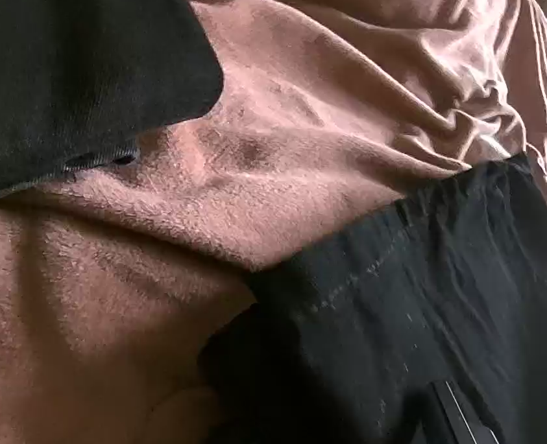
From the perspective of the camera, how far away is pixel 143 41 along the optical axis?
0.096 metres

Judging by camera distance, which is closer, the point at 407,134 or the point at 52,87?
the point at 52,87

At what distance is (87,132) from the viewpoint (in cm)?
8.6

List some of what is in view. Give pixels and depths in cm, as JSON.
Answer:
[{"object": "black pants", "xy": [441, 303], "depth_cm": 15.6}, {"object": "brown fleece blanket", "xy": [19, 355], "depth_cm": 7.9}]

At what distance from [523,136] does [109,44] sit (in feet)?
1.171

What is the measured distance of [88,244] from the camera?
100 mm

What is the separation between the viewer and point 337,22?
9.22 inches

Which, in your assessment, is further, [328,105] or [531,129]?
[531,129]

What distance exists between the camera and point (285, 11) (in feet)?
0.646

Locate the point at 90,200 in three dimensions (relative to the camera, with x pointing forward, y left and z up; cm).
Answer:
(10.3, 5.1, 0.7)

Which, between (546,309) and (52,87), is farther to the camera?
(546,309)

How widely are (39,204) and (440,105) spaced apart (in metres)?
0.260

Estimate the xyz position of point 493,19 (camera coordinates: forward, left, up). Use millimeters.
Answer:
(319, -203, 213)

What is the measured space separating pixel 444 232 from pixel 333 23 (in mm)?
151

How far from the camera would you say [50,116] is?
0.260ft

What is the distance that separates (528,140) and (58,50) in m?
0.483

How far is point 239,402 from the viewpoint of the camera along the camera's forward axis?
101 millimetres

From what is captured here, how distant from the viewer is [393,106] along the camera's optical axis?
0.237 m
